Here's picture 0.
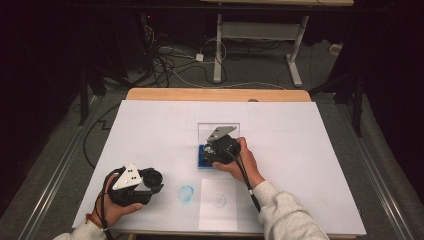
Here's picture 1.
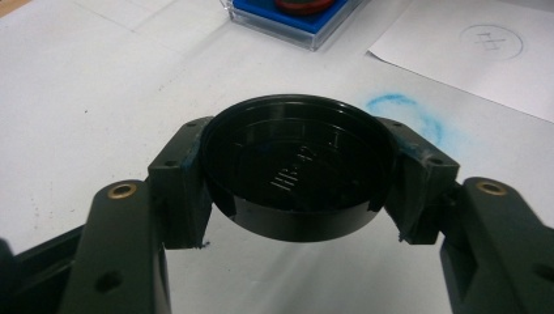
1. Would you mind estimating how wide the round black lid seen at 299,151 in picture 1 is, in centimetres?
5.8
